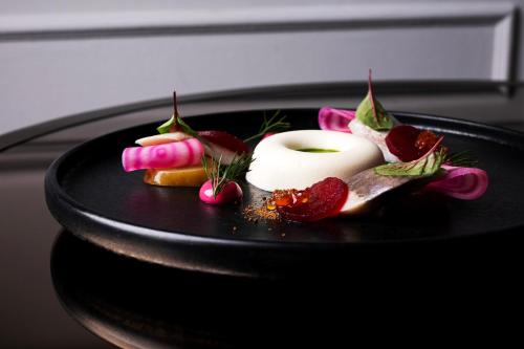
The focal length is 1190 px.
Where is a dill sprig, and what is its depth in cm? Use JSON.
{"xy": [225, 171], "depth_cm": 59.1}
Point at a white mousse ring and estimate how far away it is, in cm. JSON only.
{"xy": [309, 165], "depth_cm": 62.2}
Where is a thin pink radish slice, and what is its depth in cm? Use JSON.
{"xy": [162, 155], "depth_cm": 60.8}
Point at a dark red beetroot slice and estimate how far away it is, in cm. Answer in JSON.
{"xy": [319, 201], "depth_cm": 54.5}
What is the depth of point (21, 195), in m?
0.622
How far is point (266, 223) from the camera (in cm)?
54.8
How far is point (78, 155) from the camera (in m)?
0.645
